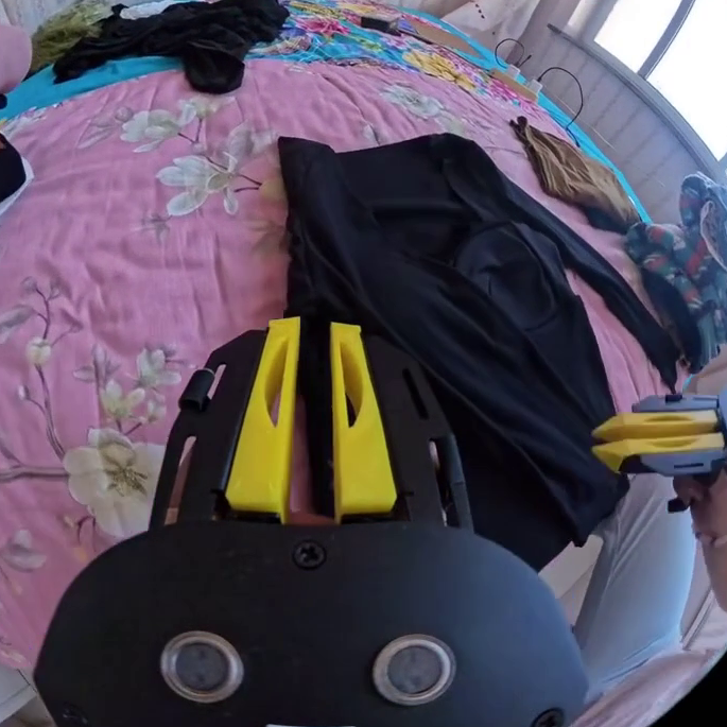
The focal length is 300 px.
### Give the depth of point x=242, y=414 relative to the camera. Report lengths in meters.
0.079 m

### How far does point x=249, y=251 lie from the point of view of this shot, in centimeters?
21.9 cm

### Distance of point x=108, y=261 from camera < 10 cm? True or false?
false

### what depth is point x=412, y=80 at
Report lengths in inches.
15.6 in

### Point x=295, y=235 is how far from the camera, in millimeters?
220 mm

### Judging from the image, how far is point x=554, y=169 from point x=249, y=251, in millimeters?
521 mm

